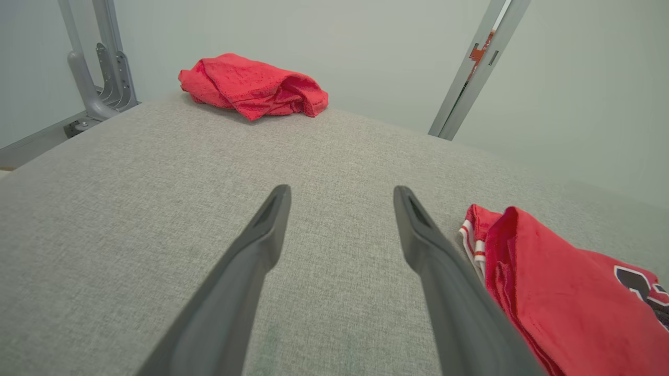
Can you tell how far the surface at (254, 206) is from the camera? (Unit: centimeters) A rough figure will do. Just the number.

22

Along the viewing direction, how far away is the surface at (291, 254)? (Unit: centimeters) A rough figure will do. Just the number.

19

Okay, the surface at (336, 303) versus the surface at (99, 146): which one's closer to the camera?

surface at (336, 303)

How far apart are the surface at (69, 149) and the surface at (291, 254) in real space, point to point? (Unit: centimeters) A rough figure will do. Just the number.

26

